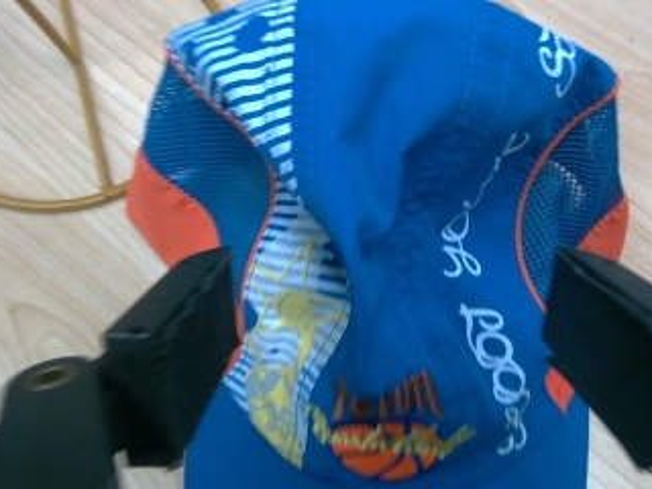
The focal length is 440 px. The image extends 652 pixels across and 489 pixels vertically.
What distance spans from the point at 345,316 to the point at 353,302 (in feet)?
0.04

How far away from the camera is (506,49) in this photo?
0.341 ft

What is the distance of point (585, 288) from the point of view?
76 mm

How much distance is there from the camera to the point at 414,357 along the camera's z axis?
108 millimetres

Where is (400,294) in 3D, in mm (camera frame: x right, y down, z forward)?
(19, 13, 111)

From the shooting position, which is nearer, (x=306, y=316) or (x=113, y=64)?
(x=306, y=316)

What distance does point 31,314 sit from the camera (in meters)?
0.20

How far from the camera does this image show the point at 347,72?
0.10 metres

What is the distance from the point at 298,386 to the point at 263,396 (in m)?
0.02

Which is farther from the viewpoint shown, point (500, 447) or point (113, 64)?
point (113, 64)

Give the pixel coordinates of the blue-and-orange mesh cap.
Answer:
(402,204)

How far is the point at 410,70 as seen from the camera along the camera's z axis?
10.0 centimetres

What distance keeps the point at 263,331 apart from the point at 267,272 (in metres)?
0.02

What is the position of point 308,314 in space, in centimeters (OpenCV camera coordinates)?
(-0.5, 2.0, 12.4)

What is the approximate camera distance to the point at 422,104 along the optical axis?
0.327 feet

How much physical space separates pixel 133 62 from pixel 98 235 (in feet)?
0.32

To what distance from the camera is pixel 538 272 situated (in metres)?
0.13

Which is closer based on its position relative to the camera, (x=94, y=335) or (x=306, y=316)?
(x=306, y=316)
